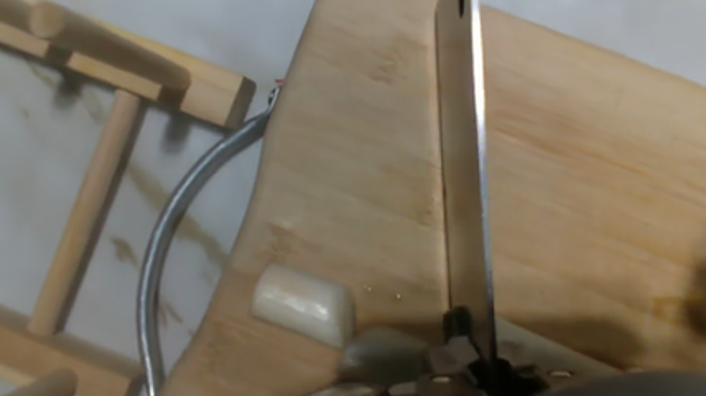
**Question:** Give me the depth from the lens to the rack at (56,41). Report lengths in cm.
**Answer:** ~17.1 centimetres

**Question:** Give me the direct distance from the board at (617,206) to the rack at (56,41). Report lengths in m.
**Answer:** ~0.181 metres

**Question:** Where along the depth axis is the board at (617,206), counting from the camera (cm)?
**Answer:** ~25.2 centimetres

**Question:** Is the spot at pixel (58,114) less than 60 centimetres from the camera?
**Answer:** yes

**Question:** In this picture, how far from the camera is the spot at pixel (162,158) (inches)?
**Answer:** ~11.0 inches

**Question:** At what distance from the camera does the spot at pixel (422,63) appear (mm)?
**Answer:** ~256 millimetres

